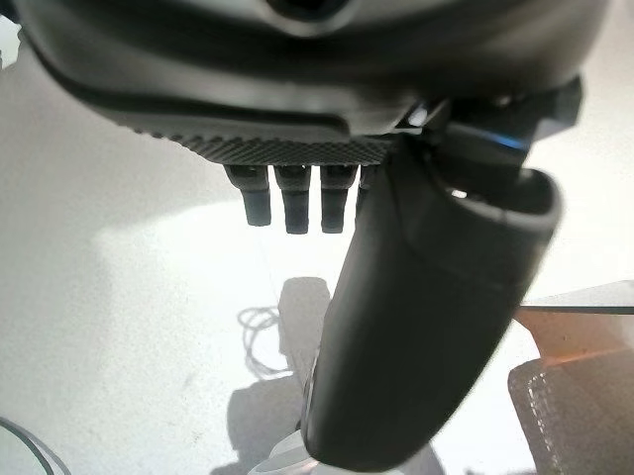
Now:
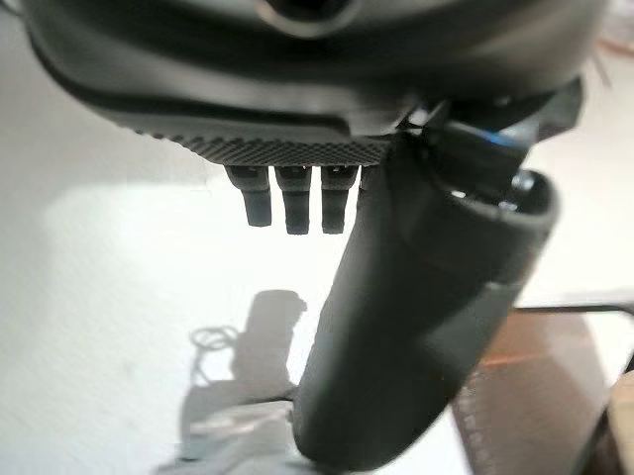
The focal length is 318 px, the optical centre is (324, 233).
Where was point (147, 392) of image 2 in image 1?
[209, 403]
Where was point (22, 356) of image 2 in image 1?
[93, 374]
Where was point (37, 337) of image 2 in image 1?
[104, 356]
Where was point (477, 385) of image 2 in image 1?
[548, 383]
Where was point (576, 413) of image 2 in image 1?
out of view
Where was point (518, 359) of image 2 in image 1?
[591, 355]
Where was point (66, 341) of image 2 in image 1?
[131, 358]
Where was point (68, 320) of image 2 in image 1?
[131, 337]
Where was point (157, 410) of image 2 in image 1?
[220, 421]
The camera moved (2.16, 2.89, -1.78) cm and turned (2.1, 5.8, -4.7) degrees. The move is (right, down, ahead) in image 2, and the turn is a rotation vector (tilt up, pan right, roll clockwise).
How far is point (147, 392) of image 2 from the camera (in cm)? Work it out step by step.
In image 1: (209, 403)
Lens distortion: small
With the camera's turn undone = (209, 403) rotated by (-2.1, -5.8, 4.7) degrees = (153, 415)
Shift in y = 415 − 392 = 23 px
Pixels from centre = 415 − 233 = 182 px
Depth = (focal length × move down − pixels from centre × move ahead) / shift = (318 × 2.89 − 182 × (-1.78)) / 23 = (919.02 − (-323.96)) / 23 = 1242.98 / 23 = 54.0 cm
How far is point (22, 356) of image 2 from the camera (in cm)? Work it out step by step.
In image 1: (93, 374)
Lens distortion: small
With the camera's turn undone = (93, 374) rotated by (-2.1, -5.8, 4.7) degrees = (22, 378)
Shift in y = 378 − 356 = 22 px
Pixels from centre = 378 − 233 = 145 px
Depth = (focal length × move down − pixels from centre × move ahead) / shift = (318 × 2.89 − 145 × (-1.78)) / 22 = (919.02 − (-258.1)) / 22 = 1177.12 / 22 = 53.5 cm
